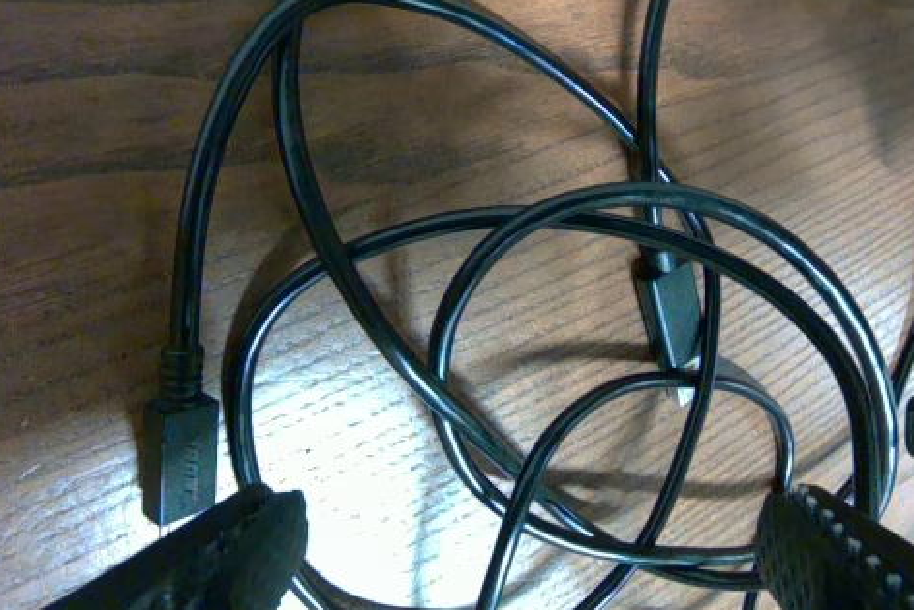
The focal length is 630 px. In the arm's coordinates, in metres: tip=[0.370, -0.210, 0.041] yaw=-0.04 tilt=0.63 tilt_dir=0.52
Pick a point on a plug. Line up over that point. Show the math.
Plug: at (182, 457)
Spot straight below the gripper: (410, 424)
Gap right in the picture ≈ -0.044 m
Gap up in the picture ≈ 0.003 m
Picture right, in the arm's axes = (cos(yaw), sin(yaw)) = (cos(-0.04), sin(-0.04)) = (0.999, -0.040)
Picture up, in the arm's axes = (-sin(yaw), cos(yaw)) = (0.040, 0.999)
Move = gap right × picture right + gap up × picture up = -0.044 × (0.999, -0.040) + 0.003 × (0.040, 0.999) = (-0.044, 0.005) m
Goal = tip + move = (0.370, -0.210) + (-0.044, 0.005) = (0.326, -0.205) m
Distance to move = √((-0.044)² + 0.005²) = 0.044 m
Lined up before moving (within 0.02 m)? 0.044 ≥ 0.02, so no
